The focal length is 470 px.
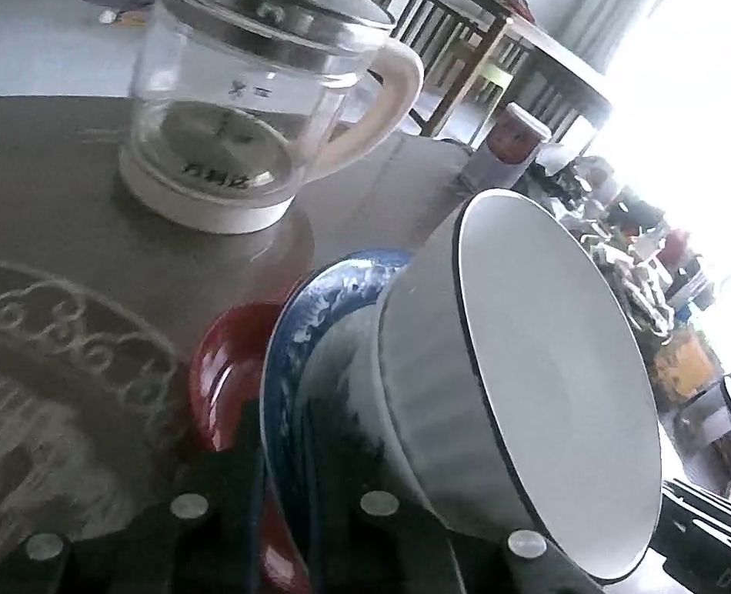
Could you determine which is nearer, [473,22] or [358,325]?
[358,325]

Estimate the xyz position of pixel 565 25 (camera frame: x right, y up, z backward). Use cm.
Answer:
(149.7, 187.2, -275.2)

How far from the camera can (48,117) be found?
30.7 cm

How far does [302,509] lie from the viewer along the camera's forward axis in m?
0.097

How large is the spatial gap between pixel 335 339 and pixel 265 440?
0.039 metres

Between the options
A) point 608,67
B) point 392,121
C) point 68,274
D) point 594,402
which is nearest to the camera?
point 594,402

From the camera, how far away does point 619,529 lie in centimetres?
12.1

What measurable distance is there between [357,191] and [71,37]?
5.513 ft

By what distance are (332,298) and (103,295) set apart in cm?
17.3

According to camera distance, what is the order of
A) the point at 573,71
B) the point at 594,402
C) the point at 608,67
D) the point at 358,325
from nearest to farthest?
the point at 358,325 < the point at 594,402 < the point at 573,71 < the point at 608,67

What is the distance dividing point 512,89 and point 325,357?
3516mm

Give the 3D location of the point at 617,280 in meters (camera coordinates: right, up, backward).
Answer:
(0.412, 0.025, -0.692)

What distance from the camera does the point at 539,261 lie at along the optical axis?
0.150 metres

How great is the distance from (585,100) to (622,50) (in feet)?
1.500

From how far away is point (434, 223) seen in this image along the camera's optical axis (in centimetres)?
48.8

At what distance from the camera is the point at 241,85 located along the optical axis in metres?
0.240

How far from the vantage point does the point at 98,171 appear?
299 mm

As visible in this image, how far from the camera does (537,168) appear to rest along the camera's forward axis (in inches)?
31.99

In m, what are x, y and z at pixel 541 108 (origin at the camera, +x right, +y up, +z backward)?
(1.268, 1.281, -2.971)

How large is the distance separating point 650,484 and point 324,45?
259 millimetres

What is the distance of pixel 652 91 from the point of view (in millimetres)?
2514

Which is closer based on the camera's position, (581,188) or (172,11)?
(172,11)
